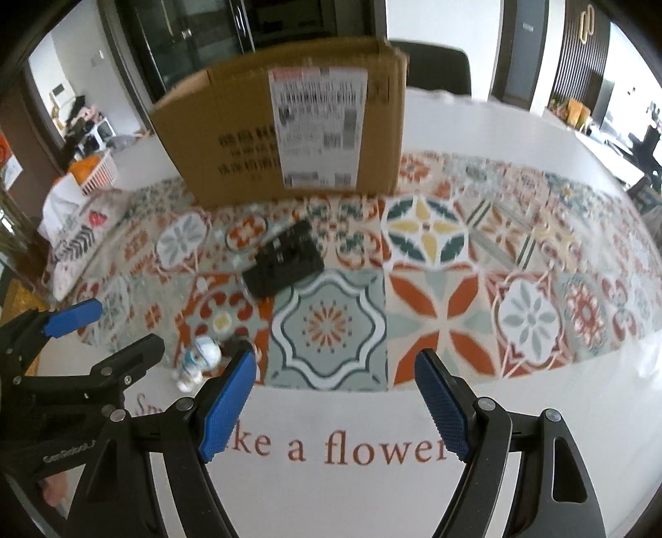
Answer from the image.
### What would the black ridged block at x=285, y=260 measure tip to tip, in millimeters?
I'd say 67mm.

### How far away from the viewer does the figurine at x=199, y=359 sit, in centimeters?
About 16.8cm from the camera.

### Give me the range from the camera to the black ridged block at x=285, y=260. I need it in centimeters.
19.5cm.

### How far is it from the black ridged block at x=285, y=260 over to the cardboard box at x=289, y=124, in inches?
I'd say 4.6in.

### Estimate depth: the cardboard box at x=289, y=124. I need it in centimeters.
18.4cm, roughly.

